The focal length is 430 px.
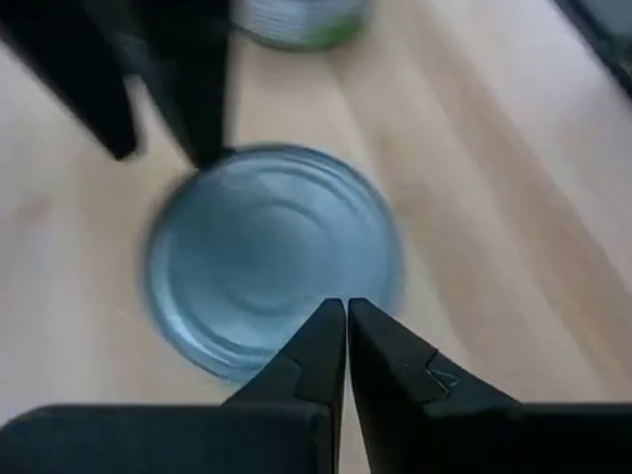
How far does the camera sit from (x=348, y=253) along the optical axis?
0.135 m

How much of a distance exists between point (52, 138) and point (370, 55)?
0.160m

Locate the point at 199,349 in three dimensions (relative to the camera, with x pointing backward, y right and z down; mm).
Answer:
(-125, -35, 33)

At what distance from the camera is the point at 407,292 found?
0.559ft

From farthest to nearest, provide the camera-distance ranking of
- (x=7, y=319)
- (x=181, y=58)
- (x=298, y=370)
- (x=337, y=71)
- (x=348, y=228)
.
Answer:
(x=337, y=71) → (x=7, y=319) → (x=348, y=228) → (x=181, y=58) → (x=298, y=370)

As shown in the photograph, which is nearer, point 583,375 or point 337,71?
point 583,375

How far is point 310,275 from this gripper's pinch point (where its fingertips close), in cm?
2.7

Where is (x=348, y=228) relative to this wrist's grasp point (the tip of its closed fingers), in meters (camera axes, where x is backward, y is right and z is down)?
(-0.027, 0.002, -0.023)

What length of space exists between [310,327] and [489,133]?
0.528 feet

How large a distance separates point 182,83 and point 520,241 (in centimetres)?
14.9

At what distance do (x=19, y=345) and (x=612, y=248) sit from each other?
9.51 inches

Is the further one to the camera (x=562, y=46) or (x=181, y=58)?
(x=562, y=46)

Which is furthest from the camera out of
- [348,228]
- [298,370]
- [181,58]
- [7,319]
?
[7,319]

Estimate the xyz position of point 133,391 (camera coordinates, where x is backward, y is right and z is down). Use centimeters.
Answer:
(-15.0, -6.5, 5.5)

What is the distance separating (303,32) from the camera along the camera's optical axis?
20.5 centimetres

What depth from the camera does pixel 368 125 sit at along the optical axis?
0.668ft

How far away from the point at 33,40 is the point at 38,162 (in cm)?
8.1

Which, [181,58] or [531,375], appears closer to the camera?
[181,58]

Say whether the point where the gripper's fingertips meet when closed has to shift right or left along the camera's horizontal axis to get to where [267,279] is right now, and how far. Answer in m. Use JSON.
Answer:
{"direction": "left", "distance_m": 0.023}

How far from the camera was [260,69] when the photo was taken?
215 millimetres

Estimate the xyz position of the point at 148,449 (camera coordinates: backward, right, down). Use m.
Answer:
(-0.035, -0.014, 0.018)

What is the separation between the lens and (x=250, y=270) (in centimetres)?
13.4

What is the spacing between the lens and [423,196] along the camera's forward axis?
189 mm

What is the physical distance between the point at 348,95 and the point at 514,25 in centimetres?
10.9

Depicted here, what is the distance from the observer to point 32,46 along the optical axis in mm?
122

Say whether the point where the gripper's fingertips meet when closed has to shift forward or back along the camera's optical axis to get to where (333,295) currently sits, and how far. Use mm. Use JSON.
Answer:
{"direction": "forward", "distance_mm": 21}

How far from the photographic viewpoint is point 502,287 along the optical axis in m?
0.173
